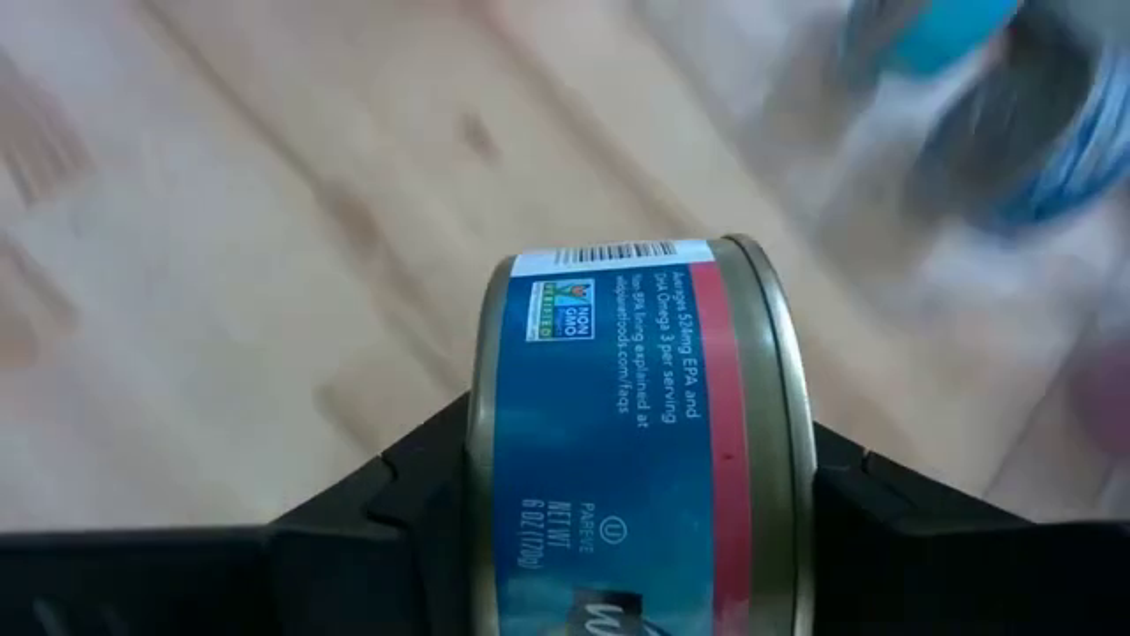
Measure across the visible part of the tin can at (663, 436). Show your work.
Real size: about 4.4 cm
Edge pixels: (468, 436), (811, 436)
Size in the image = 811 - 468 = 343 px
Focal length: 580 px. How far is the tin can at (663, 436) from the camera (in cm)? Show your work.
Depth = focal length * real size / size in the image = 580 * 4.4 / 343 = 7.4 cm
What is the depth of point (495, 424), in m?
0.075
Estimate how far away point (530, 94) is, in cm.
27.0
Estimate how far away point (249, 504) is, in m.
0.225
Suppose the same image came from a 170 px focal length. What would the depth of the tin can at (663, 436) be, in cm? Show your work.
Depth = focal length * real size / size in the image = 170 * 4.4 / 343 = 2.2 cm
